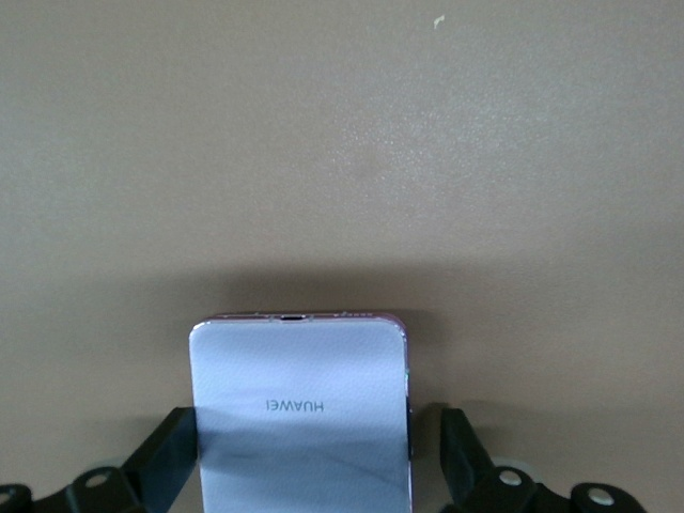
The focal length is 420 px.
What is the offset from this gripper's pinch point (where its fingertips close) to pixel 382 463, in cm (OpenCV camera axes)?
(2.2, 0.2, -3.3)

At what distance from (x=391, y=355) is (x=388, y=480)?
4.1 cm

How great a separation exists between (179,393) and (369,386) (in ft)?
0.24

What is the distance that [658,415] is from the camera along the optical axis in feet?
0.46

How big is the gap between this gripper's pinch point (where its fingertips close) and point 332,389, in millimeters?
40

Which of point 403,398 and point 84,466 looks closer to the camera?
point 403,398

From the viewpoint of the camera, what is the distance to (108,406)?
15.4cm

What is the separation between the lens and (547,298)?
13.9 cm

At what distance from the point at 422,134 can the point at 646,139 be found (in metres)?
0.07

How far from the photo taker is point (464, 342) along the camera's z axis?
142 mm

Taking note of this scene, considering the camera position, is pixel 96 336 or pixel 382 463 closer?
pixel 382 463

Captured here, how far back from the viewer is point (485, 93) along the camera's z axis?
13.5 cm

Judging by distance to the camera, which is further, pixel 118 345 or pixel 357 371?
pixel 118 345

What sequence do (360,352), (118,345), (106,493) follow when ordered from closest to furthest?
(106,493)
(360,352)
(118,345)

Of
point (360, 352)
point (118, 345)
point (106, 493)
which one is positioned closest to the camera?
point (106, 493)

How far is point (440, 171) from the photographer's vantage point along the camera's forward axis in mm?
138

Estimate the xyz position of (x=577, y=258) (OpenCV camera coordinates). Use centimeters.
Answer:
(7.7, -0.1, 13.7)

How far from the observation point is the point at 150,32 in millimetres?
141

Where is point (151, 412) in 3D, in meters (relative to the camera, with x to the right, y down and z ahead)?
(-0.072, 0.056, 0.152)

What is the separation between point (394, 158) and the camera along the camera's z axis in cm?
13.9

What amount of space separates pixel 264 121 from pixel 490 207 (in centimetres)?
8.1

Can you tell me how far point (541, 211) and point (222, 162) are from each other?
0.11 meters

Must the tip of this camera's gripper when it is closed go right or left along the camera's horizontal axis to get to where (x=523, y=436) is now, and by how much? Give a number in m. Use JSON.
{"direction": "right", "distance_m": 0.072}

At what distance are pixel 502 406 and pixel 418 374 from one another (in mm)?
31

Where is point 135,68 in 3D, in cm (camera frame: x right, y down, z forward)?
(-7.3, -6.7, 14.2)

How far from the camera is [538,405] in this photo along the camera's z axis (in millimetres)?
142
